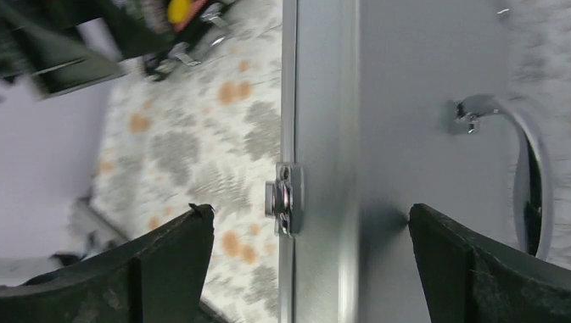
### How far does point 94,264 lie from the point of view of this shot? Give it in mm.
89

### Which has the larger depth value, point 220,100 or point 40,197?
point 40,197

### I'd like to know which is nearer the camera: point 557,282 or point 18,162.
point 557,282

